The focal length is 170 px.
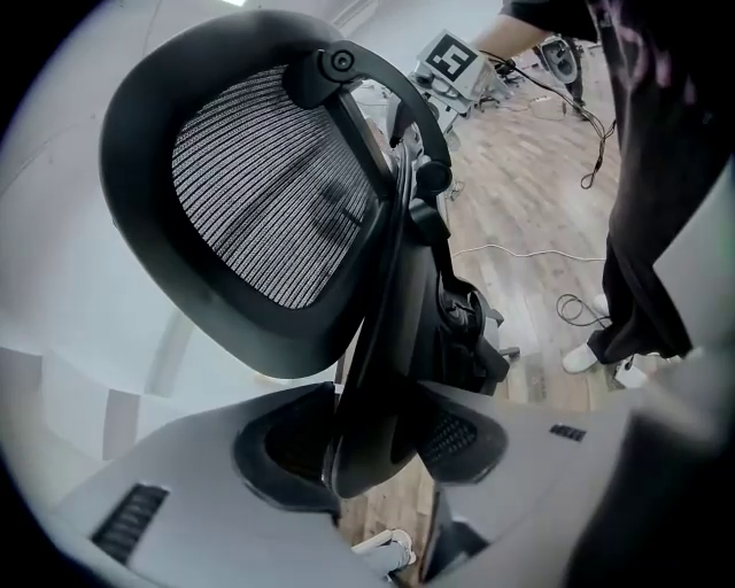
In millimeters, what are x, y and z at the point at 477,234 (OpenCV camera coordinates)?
(844, -457, 1183)

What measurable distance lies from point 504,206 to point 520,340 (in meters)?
1.039

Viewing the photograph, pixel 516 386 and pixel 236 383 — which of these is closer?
pixel 516 386

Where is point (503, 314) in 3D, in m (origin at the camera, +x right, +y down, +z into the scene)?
(0.777, 0.119, 0.849)

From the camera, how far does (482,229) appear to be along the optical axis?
1.163 m

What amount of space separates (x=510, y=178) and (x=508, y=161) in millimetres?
302

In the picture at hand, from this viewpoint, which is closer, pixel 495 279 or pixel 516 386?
pixel 516 386

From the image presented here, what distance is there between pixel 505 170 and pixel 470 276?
117.0cm

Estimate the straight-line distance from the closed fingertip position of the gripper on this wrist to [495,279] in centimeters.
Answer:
117.9

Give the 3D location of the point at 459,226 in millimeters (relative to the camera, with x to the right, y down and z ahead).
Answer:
(786, -575, 1338)

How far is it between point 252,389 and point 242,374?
13.0 cm

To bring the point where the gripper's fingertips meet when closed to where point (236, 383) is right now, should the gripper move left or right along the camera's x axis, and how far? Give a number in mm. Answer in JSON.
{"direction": "left", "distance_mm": 961}

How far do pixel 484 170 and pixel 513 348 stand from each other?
1713 mm

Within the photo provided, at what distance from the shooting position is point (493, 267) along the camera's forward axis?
100.2 centimetres

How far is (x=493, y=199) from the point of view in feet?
3.853

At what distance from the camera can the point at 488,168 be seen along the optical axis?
131.3 centimetres

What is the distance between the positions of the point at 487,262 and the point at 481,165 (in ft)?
4.100

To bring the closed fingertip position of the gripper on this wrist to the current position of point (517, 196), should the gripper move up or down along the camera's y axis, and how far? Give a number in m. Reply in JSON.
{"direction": "up", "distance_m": 0.815}

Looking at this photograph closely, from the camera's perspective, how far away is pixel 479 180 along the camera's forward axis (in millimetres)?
1353

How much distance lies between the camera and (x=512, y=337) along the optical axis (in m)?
0.764

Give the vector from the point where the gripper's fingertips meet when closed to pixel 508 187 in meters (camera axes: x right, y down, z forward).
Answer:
(1.169, -0.948, 0.982)

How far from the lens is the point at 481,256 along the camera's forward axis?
1.094 metres

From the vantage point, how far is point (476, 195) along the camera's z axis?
1325 millimetres

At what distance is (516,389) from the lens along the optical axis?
0.649m
